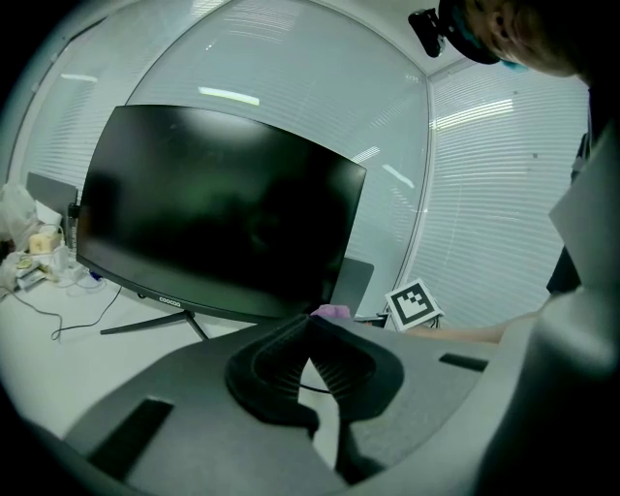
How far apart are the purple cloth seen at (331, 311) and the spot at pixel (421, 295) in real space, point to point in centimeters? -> About 16.5 cm.
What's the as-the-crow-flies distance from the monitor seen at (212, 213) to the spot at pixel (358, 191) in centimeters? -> About 28.1 cm.
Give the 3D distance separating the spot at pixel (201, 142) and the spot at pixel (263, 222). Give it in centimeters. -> About 18.0 cm.
